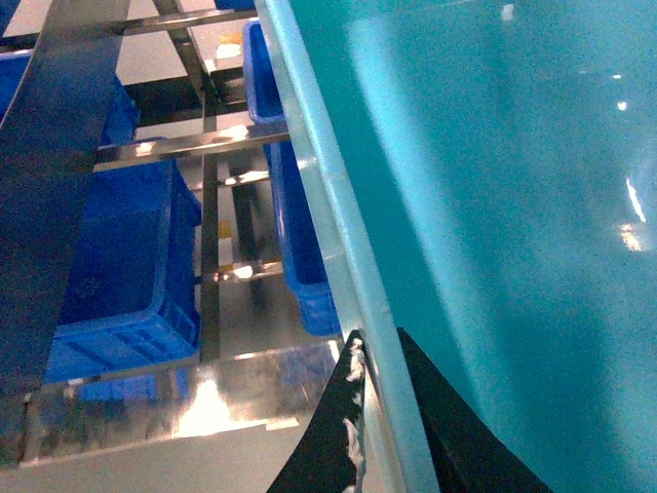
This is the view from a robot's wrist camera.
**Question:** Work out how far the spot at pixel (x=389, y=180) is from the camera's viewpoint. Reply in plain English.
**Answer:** Estimated at 17.0 centimetres.

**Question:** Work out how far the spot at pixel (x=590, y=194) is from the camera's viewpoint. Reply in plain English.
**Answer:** Estimated at 17.3 centimetres.

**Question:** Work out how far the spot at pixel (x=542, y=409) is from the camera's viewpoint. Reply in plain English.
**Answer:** Estimated at 15.0 centimetres.

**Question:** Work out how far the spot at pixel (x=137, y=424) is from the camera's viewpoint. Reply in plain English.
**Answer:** Estimated at 21.1 centimetres.

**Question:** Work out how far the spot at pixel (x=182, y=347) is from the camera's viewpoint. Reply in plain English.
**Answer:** Estimated at 60.8 centimetres.

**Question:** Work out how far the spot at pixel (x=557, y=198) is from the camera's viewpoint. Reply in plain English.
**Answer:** Estimated at 17.1 centimetres.

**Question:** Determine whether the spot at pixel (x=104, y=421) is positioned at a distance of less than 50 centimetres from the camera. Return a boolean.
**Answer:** True

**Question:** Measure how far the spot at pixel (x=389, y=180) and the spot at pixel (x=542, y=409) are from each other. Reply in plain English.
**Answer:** Close to 10.3 centimetres.

